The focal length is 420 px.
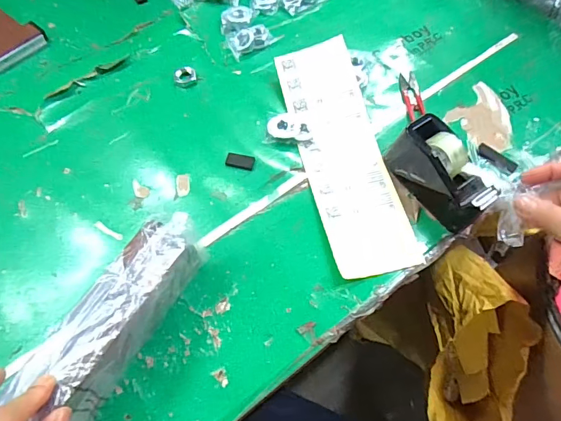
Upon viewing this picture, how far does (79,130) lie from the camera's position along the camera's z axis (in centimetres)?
50.0

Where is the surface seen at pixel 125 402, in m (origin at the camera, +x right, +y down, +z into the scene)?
(-0.133, 0.165, 0.362)

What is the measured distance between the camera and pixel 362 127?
1.626ft

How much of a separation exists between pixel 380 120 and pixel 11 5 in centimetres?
54.3

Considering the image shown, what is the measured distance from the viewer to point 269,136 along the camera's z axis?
497 mm

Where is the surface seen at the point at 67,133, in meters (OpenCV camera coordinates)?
(-0.252, -0.091, 0.497)

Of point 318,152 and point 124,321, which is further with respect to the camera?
point 318,152

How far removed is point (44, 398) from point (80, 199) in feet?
0.739

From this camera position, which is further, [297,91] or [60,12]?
[60,12]

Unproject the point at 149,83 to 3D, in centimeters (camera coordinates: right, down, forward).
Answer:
(-16.7, -16.2, 53.5)

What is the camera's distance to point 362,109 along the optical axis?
49.9cm

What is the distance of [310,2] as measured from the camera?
0.609 metres

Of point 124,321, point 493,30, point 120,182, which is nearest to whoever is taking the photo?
point 124,321

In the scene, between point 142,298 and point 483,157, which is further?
point 483,157

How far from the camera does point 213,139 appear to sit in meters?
0.499

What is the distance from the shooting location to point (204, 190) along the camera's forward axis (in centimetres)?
46.4

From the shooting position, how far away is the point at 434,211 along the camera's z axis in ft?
1.488

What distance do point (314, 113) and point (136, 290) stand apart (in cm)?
29.0

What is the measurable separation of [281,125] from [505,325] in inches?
18.68

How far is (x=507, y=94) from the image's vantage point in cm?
53.2

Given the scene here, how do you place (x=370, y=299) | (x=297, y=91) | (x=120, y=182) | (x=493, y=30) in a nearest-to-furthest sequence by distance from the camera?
1. (x=370, y=299)
2. (x=120, y=182)
3. (x=297, y=91)
4. (x=493, y=30)

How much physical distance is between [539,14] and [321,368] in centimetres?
78.7

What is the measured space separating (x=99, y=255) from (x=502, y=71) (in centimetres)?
53.8
